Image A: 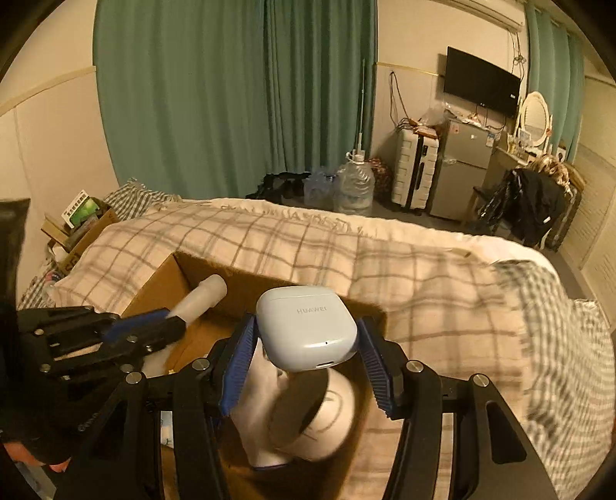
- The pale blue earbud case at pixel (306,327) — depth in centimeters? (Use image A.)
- ~10 centimetres
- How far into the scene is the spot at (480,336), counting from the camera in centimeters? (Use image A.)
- ~19 centimetres
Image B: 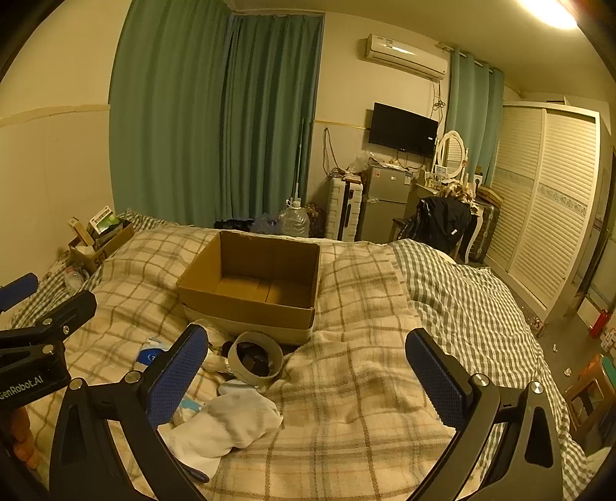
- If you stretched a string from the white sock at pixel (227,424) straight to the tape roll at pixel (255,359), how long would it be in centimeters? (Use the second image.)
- ~16 centimetres
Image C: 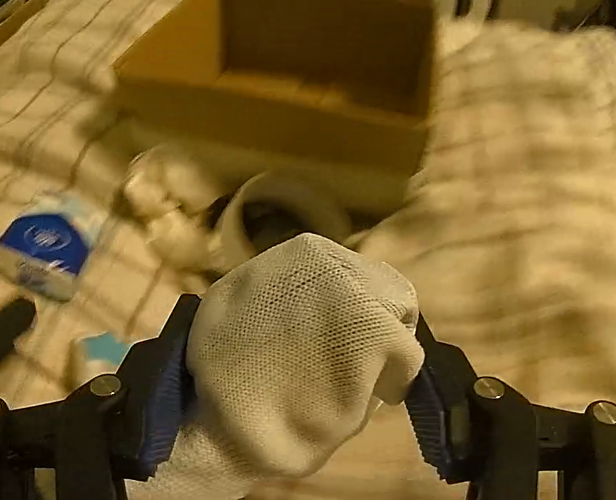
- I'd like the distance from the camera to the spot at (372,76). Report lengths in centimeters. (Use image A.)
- ~147 centimetres
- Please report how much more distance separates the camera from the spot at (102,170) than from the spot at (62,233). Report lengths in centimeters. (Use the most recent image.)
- ~7 centimetres
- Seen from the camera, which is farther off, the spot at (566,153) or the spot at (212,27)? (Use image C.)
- the spot at (212,27)
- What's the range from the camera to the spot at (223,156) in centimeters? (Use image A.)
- ~141 centimetres
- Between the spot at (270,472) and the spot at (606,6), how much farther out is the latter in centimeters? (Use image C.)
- ~85 centimetres
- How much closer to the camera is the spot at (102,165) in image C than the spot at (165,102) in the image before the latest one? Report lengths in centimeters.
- 73 centimetres
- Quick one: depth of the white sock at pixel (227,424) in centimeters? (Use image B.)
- ~18 centimetres
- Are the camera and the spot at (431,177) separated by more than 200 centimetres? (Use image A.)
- nope
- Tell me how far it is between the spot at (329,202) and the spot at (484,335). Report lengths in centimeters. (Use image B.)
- ~180 centimetres
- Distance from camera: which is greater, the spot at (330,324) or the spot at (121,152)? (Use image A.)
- the spot at (121,152)
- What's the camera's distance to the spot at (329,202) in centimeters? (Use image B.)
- ~206 centimetres
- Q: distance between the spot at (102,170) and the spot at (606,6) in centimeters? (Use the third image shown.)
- ~150 centimetres
